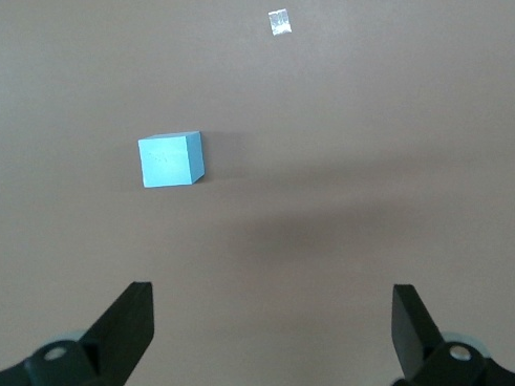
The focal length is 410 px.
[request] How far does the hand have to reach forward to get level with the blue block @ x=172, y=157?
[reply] 13.2 inches
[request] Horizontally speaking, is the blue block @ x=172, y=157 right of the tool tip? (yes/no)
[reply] no
